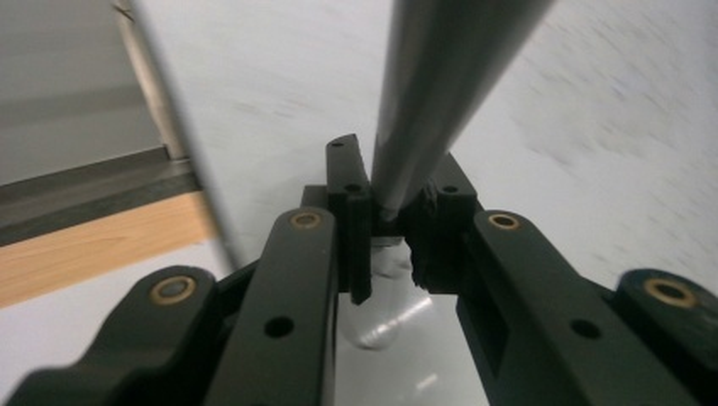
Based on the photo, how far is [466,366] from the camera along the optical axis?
121mm

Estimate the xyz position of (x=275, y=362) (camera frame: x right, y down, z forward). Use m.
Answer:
(-0.011, 0.021, 0.048)

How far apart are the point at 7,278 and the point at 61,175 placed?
122.6 centimetres

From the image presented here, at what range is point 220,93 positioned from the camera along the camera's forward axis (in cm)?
11.1

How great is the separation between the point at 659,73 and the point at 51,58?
57.06 inches

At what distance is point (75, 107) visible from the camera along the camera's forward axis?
1181mm

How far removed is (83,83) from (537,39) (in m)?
1.419

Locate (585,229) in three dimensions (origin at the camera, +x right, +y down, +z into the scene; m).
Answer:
(0.098, 0.011, 0.158)

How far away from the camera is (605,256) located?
159 millimetres

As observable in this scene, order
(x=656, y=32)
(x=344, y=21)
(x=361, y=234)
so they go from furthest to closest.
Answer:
(x=656, y=32) → (x=344, y=21) → (x=361, y=234)

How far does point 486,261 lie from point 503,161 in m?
0.089

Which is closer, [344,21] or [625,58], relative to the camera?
[344,21]

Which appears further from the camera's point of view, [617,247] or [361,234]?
[617,247]

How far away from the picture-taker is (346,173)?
0.308 feet

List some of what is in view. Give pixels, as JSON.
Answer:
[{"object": "marker", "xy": [441, 93]}]

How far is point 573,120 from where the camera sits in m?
0.173

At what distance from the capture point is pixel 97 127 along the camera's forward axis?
124.7 centimetres

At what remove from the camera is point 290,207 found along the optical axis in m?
0.111
